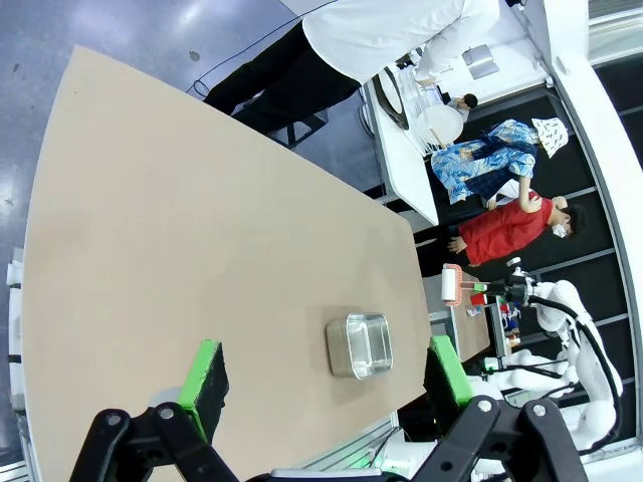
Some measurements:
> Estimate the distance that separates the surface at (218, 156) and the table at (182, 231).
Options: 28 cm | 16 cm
16 cm
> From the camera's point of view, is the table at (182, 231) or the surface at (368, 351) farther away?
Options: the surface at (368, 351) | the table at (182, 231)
the surface at (368, 351)
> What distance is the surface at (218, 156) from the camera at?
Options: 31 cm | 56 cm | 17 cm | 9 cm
56 cm
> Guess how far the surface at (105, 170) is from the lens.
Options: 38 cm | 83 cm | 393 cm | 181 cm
38 cm
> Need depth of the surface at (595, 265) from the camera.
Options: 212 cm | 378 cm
378 cm
